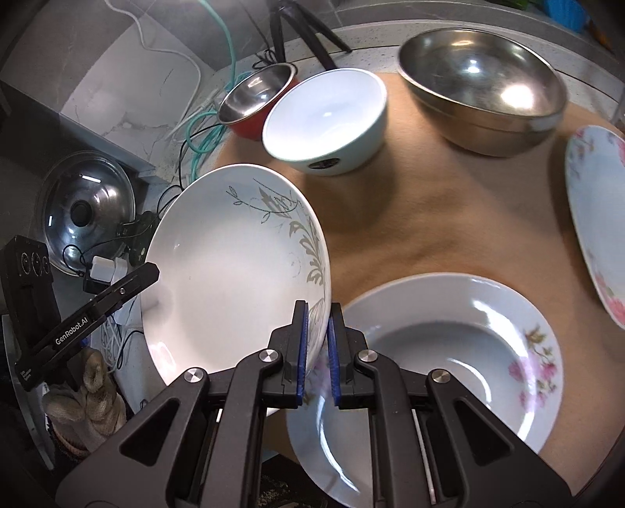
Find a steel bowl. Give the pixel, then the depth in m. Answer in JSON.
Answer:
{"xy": [484, 90], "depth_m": 0.139}

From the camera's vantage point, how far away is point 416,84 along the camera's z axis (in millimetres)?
118

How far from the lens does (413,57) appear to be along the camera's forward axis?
140mm

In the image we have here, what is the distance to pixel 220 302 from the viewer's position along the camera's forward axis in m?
0.163

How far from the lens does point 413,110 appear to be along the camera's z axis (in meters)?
0.192

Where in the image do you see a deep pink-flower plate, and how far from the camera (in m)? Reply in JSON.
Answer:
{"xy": [449, 351], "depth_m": 0.130}

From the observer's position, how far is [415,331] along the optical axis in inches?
5.31

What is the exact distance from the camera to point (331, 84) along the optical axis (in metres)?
0.179

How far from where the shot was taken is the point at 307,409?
0.467ft

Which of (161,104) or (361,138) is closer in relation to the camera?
(361,138)

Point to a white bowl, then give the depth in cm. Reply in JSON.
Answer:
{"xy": [328, 121], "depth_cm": 18.6}

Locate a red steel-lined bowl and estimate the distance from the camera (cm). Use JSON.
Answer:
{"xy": [257, 102], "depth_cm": 26.5}

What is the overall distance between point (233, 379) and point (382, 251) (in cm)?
14.2

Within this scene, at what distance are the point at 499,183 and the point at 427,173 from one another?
0.206 feet

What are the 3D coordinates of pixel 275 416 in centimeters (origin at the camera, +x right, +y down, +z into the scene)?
(-3.4, 15.4, 18.0)

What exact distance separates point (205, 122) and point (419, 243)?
515mm

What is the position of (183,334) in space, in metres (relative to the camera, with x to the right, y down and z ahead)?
(-0.104, 0.070, 0.165)

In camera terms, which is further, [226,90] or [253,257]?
[226,90]

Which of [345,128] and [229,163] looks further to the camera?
[229,163]

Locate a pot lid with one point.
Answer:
[86, 206]

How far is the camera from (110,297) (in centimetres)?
12.7

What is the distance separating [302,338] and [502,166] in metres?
0.196
